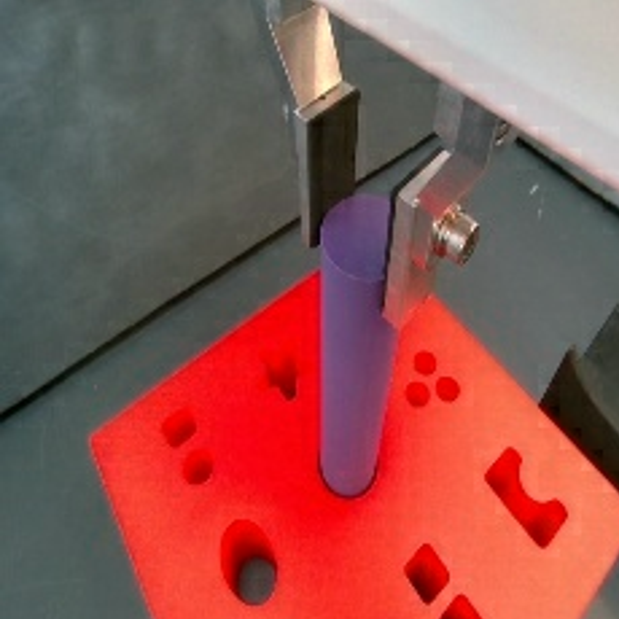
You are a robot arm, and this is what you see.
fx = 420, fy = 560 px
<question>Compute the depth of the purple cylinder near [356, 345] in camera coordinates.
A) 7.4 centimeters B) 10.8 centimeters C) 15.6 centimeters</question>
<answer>C)</answer>
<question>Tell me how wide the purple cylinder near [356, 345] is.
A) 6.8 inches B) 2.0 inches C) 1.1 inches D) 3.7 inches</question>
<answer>C)</answer>
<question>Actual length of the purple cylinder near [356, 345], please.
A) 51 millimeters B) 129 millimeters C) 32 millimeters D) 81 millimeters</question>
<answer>B)</answer>
